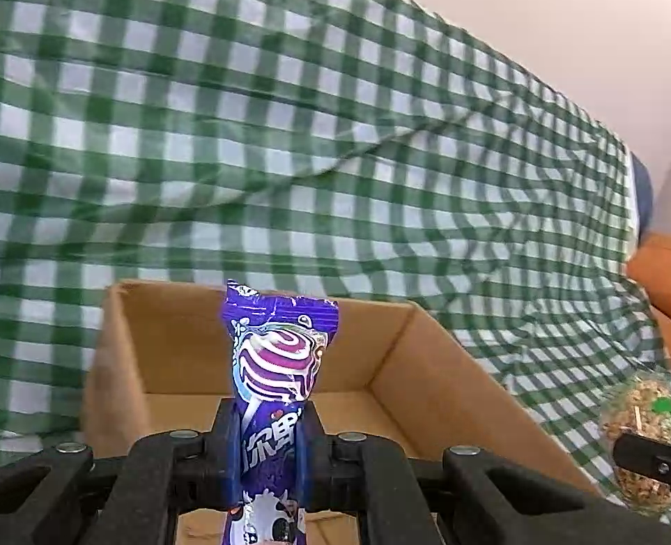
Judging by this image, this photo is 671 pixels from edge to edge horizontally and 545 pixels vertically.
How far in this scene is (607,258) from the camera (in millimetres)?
1173

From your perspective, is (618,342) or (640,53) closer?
(618,342)

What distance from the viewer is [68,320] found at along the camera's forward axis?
43.7cm

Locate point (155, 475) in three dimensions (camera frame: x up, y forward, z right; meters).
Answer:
(-0.034, 0.079, -0.030)

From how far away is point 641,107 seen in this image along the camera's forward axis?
1373 mm

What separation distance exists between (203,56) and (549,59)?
0.839 m

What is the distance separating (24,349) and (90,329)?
0.073 m

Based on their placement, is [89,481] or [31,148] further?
[31,148]

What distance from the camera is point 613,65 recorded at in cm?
118.7

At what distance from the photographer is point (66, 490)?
0.071 metres

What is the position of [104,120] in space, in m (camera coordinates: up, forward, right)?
(0.156, 0.470, -0.229)

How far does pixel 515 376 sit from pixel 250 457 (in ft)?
2.187

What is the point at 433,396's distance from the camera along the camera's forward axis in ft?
1.442

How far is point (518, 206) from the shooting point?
85.6cm

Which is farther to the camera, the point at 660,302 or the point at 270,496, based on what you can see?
the point at 660,302

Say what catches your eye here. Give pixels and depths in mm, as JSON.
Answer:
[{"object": "green checked cloth", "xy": [144, 136], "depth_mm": 499}, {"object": "purple candy packet", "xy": [280, 373], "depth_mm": 134}, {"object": "open cardboard box", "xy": [451, 380], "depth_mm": 429}]

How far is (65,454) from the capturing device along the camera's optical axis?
0.082 metres

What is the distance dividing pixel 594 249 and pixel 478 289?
20.08 inches
